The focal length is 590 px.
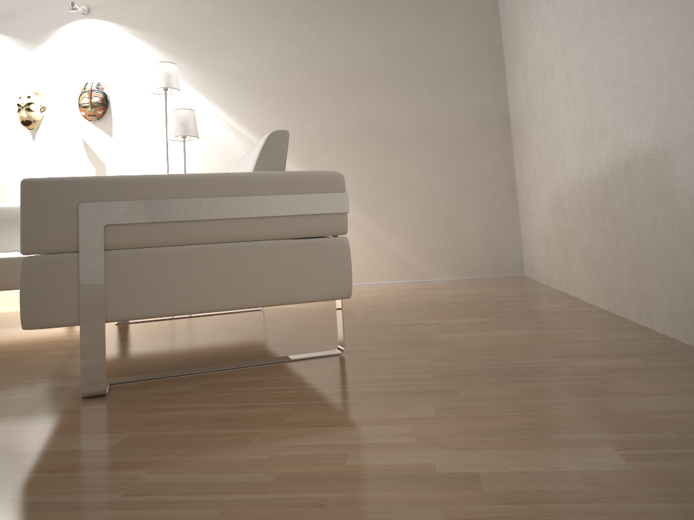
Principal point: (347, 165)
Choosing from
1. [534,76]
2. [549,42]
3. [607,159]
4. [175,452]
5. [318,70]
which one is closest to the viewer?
[175,452]

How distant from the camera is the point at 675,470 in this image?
2.86 feet

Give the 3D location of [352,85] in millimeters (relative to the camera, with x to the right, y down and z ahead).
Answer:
(45, -616, 4596)

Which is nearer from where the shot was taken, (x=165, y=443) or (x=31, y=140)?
(x=165, y=443)

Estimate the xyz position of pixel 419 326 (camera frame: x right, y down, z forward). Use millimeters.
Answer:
(286, 637, 2349)

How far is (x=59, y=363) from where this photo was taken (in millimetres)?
2029

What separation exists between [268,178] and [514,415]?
3.03 ft

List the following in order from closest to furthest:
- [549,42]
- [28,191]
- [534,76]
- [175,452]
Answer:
[175,452] < [28,191] < [549,42] < [534,76]

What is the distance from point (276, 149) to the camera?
6.32ft

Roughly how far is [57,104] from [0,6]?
103 cm

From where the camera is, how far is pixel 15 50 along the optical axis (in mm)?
4969

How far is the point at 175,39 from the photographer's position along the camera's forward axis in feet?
15.8

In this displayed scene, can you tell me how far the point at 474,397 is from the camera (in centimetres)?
131

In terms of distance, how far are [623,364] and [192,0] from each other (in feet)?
14.0

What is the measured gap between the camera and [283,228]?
5.71ft

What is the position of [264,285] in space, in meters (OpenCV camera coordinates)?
(-0.24, 0.34, 1.70)

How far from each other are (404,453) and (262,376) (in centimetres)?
73

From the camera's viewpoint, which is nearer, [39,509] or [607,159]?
[39,509]

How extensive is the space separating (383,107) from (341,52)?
554 mm

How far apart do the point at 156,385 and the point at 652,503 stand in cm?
126

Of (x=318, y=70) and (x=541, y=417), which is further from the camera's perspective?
(x=318, y=70)

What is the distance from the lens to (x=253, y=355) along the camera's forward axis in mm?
1967

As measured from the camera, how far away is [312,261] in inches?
69.0
